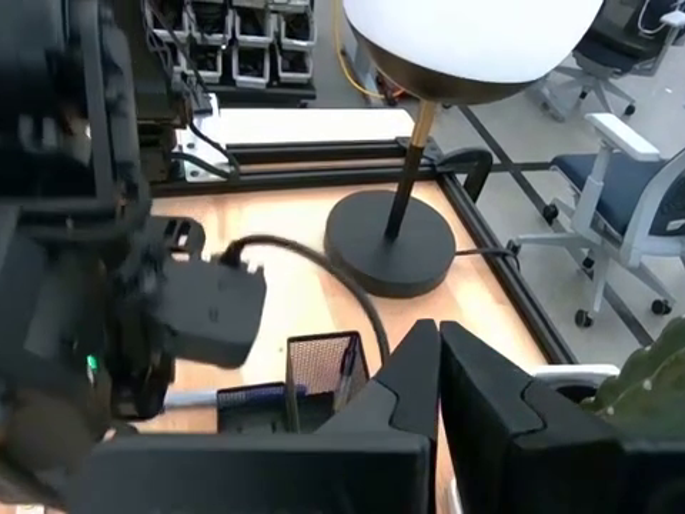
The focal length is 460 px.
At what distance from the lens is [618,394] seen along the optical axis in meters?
0.215

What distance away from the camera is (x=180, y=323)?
23.7 cm

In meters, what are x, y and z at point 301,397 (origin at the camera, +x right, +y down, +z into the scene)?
(-0.034, 0.120, 0.396)

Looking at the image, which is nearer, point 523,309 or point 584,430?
point 584,430

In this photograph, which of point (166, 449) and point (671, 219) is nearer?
point (166, 449)

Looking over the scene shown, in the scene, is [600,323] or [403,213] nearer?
[403,213]

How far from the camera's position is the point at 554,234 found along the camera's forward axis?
5.710 feet

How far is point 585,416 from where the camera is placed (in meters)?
0.058

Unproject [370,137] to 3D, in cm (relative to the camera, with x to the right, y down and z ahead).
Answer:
(4.3, -17.7, 68.4)

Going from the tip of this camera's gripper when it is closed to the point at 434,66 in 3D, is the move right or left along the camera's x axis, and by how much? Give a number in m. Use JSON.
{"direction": "right", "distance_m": 0.041}

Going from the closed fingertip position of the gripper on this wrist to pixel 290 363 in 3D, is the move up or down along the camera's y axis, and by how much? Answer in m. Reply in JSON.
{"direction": "down", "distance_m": 0.055}

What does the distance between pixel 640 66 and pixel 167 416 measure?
3157mm

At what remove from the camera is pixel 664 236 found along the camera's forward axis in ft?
4.413

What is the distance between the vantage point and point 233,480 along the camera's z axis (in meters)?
0.036

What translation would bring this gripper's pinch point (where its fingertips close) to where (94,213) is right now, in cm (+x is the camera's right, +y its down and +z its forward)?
(-10.6, -3.4, 5.8)

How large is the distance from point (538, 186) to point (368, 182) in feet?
5.994

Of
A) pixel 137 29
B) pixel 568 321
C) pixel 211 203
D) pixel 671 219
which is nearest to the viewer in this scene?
pixel 137 29

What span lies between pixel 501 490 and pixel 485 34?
0.298m

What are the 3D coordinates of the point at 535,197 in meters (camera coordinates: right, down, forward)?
(0.920, -0.281, 2.098)

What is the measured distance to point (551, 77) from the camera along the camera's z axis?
9.502 ft

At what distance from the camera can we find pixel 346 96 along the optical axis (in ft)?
7.652

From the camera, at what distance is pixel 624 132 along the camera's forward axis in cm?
125.4

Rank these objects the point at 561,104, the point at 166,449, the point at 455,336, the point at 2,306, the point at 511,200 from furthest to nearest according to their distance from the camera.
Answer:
the point at 561,104, the point at 511,200, the point at 2,306, the point at 455,336, the point at 166,449

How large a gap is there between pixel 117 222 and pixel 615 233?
1533 millimetres

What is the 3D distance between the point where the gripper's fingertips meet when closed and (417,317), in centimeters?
38.1

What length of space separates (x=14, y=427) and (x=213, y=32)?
81.14 inches

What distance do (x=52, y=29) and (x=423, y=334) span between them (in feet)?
0.455
